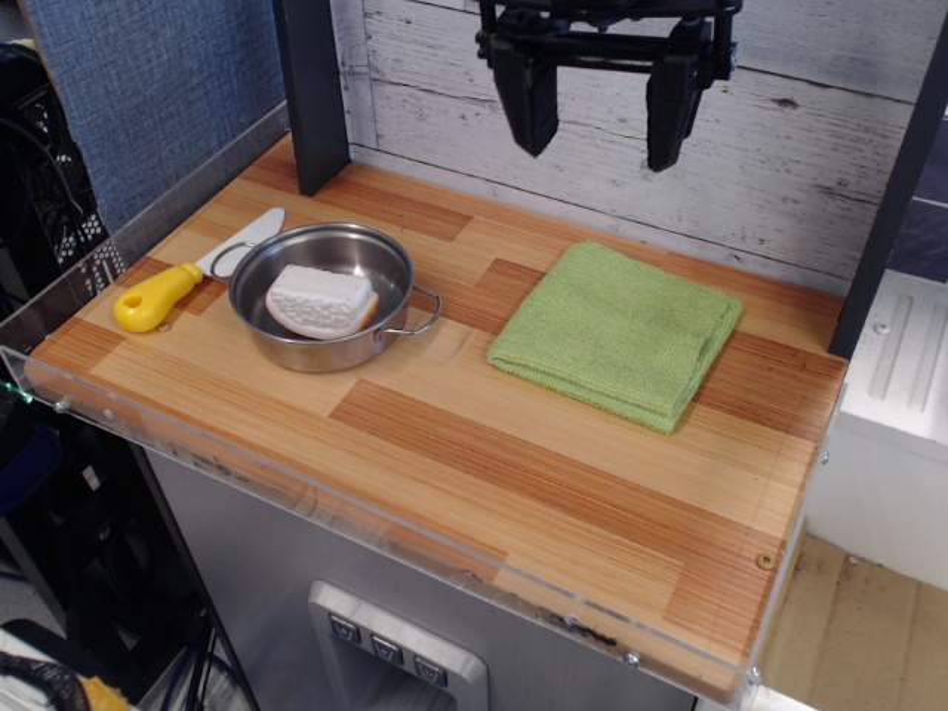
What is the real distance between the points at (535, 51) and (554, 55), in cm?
0.8
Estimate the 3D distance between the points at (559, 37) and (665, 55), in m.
0.047
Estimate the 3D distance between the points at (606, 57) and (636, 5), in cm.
2.5
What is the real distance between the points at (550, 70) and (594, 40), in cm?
3.4
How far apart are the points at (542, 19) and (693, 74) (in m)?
0.071
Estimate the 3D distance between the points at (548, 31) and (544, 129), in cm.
4.2
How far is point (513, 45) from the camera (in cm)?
34.5
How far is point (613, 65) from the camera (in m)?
0.342
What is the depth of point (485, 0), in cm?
34.3
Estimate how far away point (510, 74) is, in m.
0.353
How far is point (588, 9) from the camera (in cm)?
32.2
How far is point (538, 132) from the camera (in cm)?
37.7
